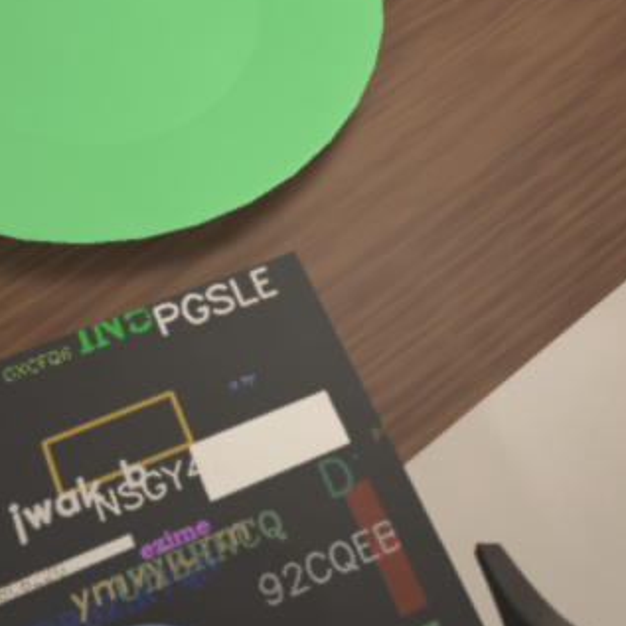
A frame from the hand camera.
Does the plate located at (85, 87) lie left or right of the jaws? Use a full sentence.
The plate located at (85, 87) lies to the gripper's left.
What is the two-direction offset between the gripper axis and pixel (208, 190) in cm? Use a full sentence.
The gripper is lined up with pixel (208, 190) once it moves 1.1 cm left and 5.3 cm up.
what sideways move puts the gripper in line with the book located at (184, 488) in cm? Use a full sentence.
To be in line with the book located at (184, 488), the fingertips should slide 1.5 cm left.
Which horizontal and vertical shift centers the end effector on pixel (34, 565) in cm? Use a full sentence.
The planar move that aligns the end effector with pixel (34, 565) is 5.7 cm left and 3.4 cm down.
